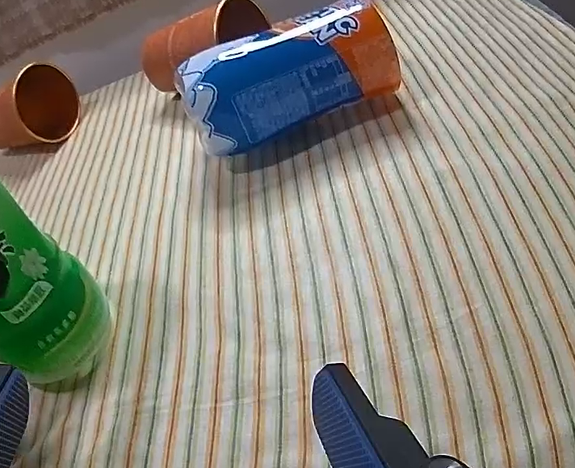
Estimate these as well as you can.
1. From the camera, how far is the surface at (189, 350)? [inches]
8.7 in
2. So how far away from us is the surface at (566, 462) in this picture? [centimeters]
14.4 cm
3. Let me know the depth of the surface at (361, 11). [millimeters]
268 mm
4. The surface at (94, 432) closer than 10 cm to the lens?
no
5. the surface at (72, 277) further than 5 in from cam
yes
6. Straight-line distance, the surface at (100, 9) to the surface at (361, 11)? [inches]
11.4 in
